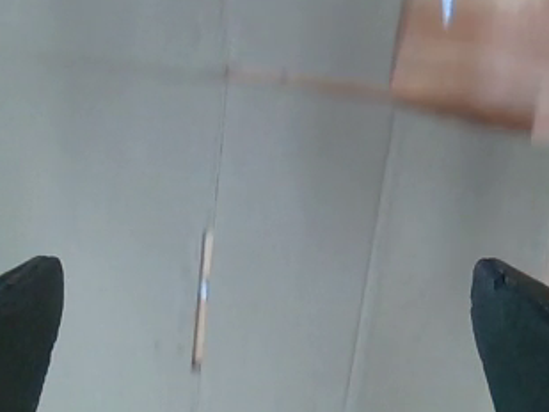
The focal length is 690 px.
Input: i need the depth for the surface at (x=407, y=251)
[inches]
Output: Its depth is about 10.1 in.
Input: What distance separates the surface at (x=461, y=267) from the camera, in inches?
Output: Approximately 10.1 in.
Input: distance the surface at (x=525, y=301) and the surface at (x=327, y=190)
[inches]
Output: 5.4 in
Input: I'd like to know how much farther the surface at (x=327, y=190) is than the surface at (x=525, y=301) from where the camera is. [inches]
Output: Approximately 5.3 in.
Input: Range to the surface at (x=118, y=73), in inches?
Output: It's roughly 10.0 in from the lens.
